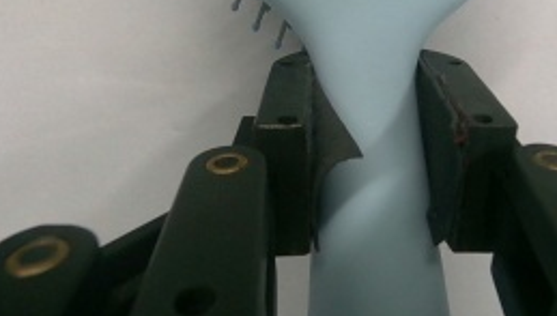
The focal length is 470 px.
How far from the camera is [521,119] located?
131 millimetres

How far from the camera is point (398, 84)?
0.304 feet

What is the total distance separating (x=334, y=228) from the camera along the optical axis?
0.091 m

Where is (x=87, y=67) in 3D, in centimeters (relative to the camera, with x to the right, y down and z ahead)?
(-5.8, -2.8, 14.9)

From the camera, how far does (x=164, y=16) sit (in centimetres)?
14.8

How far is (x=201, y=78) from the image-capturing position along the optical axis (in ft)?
0.475

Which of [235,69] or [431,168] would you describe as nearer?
[431,168]

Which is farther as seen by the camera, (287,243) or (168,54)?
(168,54)

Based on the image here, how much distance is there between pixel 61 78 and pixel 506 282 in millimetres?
136

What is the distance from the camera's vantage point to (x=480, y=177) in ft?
0.249

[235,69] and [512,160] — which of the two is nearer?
[512,160]

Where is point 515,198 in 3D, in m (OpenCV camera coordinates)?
(0.038, 0.007, 0.070)

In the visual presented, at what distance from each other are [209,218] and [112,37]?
0.103m

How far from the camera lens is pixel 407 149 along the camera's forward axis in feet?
0.306

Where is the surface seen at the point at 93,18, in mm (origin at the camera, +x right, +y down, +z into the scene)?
(-57, -44, 151)

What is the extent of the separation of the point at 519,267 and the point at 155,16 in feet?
0.410

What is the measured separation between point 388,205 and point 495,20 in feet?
0.274

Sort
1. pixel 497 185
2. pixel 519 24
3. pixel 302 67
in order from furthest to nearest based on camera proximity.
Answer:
pixel 519 24, pixel 302 67, pixel 497 185

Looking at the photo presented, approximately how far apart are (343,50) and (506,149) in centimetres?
3.7

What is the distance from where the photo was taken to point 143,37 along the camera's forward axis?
14.8 cm

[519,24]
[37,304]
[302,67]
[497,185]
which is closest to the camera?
[37,304]

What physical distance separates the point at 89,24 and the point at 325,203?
0.334 ft

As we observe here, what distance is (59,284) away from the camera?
58mm
